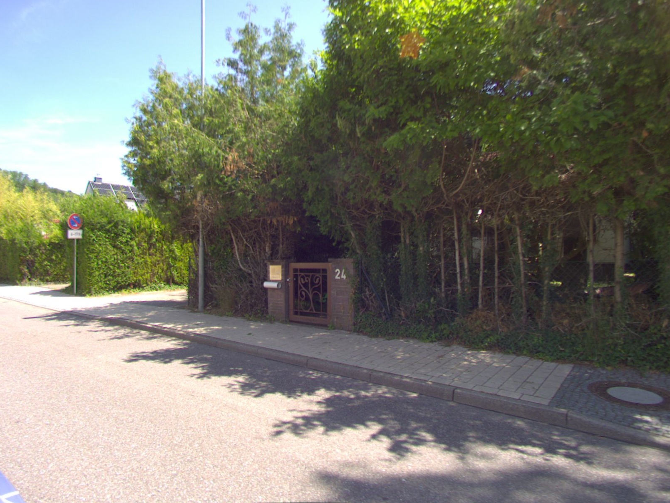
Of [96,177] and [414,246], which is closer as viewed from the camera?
[414,246]

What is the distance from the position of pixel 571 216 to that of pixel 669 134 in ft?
5.15

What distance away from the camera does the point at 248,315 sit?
30.3 ft

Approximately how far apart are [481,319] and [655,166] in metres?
2.74

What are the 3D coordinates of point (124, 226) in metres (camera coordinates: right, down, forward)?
(-8.05, -0.93, 15.49)

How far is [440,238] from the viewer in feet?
23.3

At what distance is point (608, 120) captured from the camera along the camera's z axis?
4824 mm

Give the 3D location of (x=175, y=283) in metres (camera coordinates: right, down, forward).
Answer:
(-6.70, 1.29, 17.11)

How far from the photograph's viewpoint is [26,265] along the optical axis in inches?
761

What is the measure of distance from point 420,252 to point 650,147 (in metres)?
3.17

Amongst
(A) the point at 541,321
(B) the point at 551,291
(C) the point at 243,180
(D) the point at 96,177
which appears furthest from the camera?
(D) the point at 96,177

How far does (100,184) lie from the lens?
37.4 meters

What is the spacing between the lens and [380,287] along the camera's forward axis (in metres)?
7.50

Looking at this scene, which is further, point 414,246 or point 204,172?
point 204,172

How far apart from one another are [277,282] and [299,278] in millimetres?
529

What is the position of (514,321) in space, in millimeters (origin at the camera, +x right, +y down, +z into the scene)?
(2637, 1004, 6375)

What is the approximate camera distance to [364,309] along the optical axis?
745cm

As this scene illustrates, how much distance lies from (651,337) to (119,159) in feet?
38.3

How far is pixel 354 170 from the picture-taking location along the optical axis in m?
6.46

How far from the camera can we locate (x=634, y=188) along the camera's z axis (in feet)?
17.3

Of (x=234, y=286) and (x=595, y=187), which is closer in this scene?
(x=595, y=187)

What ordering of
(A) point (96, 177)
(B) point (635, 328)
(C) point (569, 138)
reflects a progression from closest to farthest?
(C) point (569, 138) → (B) point (635, 328) → (A) point (96, 177)

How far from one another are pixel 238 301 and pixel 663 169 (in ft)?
25.5
